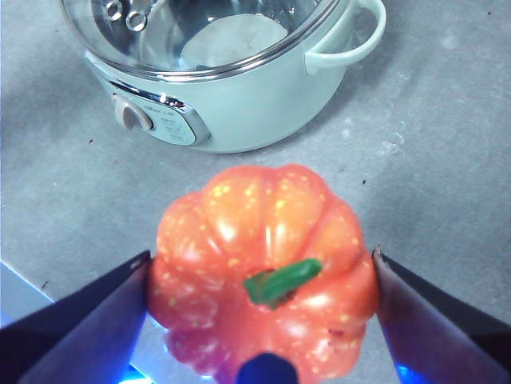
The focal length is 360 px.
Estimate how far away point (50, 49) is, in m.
0.466
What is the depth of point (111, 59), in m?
0.269
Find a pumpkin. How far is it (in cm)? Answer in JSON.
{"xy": [263, 273], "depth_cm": 9.7}
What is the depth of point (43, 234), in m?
0.380
